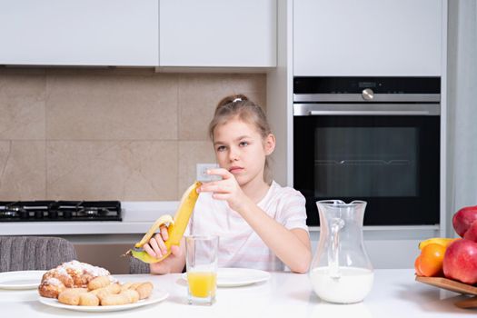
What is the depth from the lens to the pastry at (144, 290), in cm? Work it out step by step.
Edge pixels: (135, 289), (153, 289)
True size parallel to the image plane ≈ 3.3 cm
Size in the image = 153 - 135 = 18 px
Focal length ≈ 660 px
Depth = focal length * true size / size in the image = 660 * 3.3 / 18 = 121.0 cm
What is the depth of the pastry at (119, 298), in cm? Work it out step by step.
Edge pixels: (100, 301), (139, 294)
True size parallel to the image plane ≈ 6.9 cm
Size in the image = sqrt((139 - 100)^2 + (301 - 294)^2) = 40 px
Depth = focal length * true size / size in the image = 660 * 6.9 / 40 = 113.8 cm
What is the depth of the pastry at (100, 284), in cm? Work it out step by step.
Edge pixels: (87, 286), (111, 280)
True size parallel to the image plane ≈ 4.6 cm
Size in the image = sqrt((111 - 87)^2 + (286 - 280)^2) = 25 px
Depth = focal length * true size / size in the image = 660 * 4.6 / 25 = 121.4 cm
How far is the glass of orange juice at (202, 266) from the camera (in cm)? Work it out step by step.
Edge pixels: (202, 235), (202, 305)
True size parallel to the image plane ≈ 12.7 cm
Size in the image = 305 - 235 = 70 px
Depth = focal length * true size / size in the image = 660 * 12.7 / 70 = 119.7 cm
